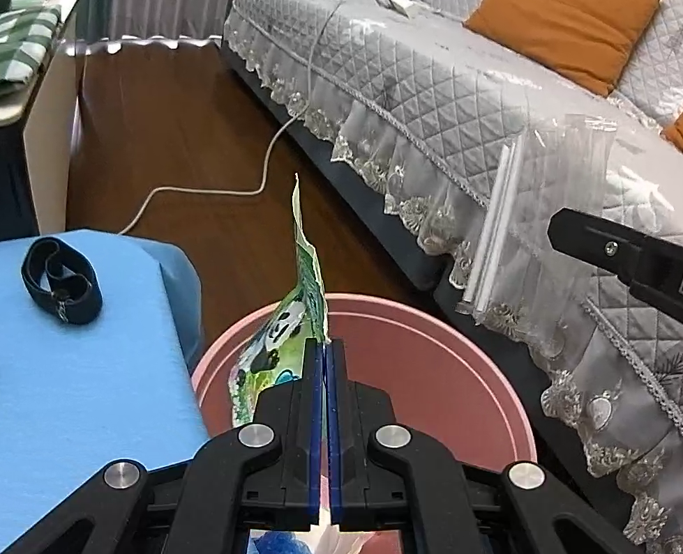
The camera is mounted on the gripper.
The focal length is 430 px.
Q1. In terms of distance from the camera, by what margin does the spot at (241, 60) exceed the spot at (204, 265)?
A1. Approx. 570 mm.

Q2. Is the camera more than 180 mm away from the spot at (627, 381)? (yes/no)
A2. Yes.

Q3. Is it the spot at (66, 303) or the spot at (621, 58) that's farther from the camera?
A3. The spot at (621, 58).

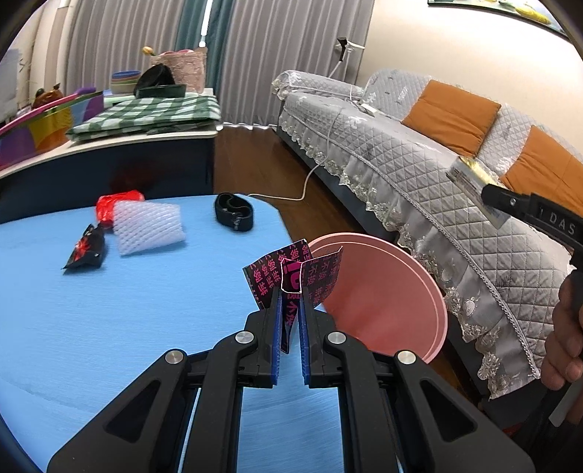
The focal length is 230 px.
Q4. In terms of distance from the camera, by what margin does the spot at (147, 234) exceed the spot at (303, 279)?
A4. Approx. 94 mm.

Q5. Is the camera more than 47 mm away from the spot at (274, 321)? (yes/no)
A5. Yes.

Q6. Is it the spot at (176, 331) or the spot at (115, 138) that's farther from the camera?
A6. The spot at (115, 138).

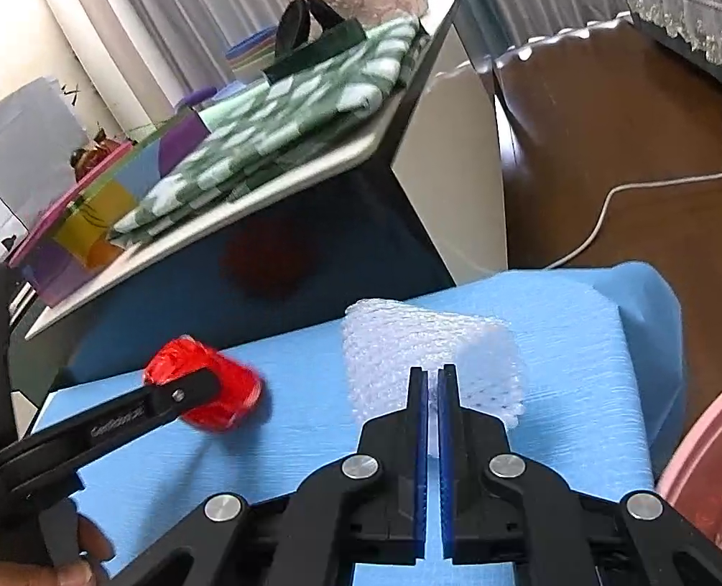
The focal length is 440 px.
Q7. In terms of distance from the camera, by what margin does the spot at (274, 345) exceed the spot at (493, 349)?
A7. Approx. 171 mm.

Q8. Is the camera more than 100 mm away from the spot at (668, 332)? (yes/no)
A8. Yes.

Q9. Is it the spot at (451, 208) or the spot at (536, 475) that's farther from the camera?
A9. The spot at (451, 208).

